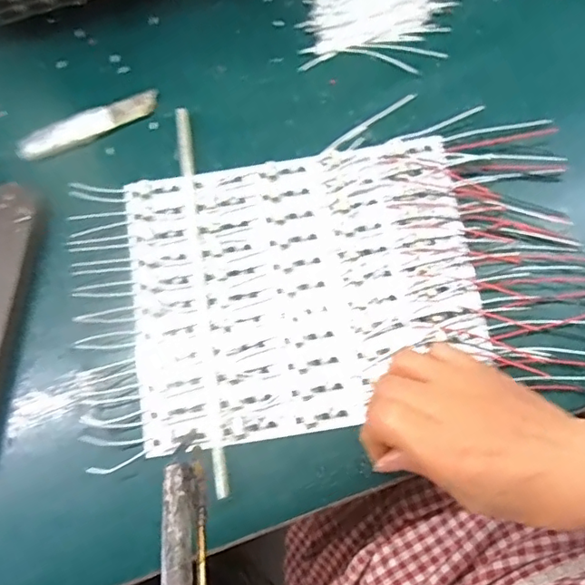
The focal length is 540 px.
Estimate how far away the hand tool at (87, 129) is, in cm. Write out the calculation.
Edges: (17, 154), (158, 98)
Real size across the line of sight ≈ 11.2 cm
Apparent size = sqrt((158 - 17)^2 + (154 - 98)^2) = 152 px
Depth = focal length * real size / apparent size = 540 * 11.2 / 152 = 39.8 cm
